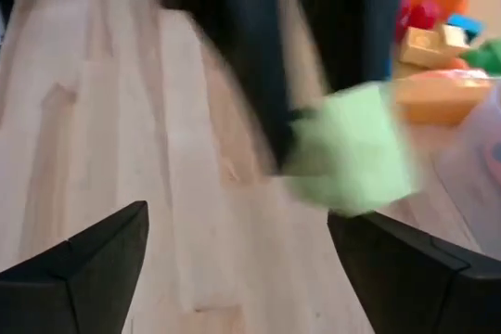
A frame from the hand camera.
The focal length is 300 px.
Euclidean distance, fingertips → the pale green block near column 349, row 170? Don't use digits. Five centimetres.
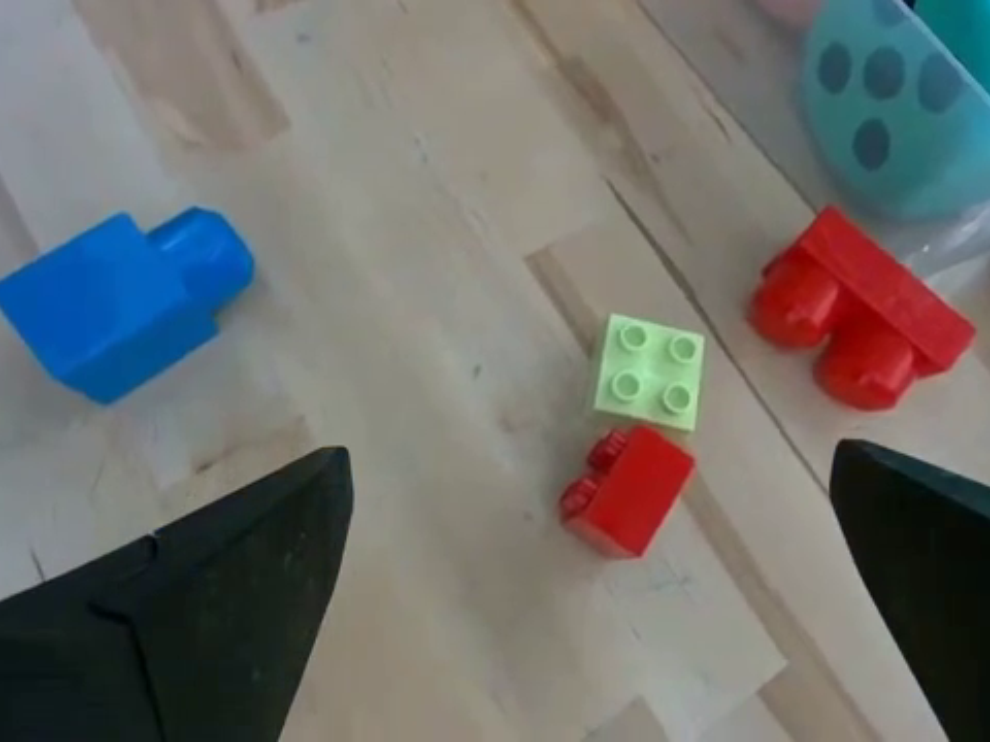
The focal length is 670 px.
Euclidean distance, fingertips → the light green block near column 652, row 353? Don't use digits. Ten centimetres.
